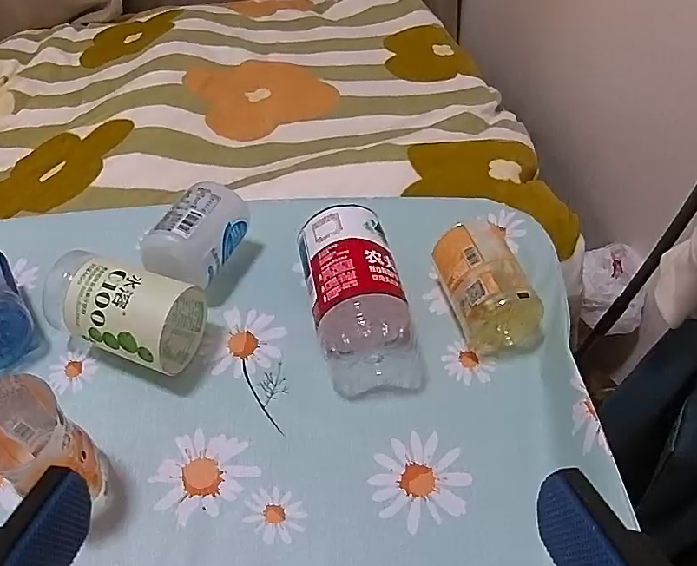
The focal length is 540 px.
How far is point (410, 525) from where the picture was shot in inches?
11.58

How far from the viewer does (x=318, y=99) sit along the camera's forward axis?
0.950m

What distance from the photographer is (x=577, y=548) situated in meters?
0.089

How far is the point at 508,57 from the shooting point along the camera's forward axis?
1.184m

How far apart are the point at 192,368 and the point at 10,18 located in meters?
1.533

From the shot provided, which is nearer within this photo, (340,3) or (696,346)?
(696,346)

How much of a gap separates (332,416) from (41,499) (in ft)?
0.875

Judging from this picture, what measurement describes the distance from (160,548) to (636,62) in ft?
2.974

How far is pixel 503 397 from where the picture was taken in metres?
0.358

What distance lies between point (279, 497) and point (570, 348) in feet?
0.695

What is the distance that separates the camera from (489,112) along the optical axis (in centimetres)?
88.9

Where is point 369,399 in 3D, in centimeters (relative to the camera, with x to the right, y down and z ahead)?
(1.4, 7.8, 35.2)

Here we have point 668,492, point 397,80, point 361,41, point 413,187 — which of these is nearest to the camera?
point 668,492

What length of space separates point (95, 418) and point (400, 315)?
0.717 feet

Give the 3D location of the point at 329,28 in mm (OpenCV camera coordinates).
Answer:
(-37, -618, 1189)

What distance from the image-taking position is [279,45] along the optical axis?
1108 millimetres

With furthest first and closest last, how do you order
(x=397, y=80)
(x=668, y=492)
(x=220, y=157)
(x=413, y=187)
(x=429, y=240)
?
(x=397, y=80) → (x=220, y=157) → (x=413, y=187) → (x=429, y=240) → (x=668, y=492)

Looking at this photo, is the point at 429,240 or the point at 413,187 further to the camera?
the point at 413,187

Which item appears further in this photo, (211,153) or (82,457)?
(211,153)

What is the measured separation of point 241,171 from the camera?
0.791 meters

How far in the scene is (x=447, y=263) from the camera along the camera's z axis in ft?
1.258

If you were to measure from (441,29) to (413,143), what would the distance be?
22.74 inches

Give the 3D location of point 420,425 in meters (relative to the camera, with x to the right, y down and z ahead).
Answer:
(0.048, 0.093, 0.341)
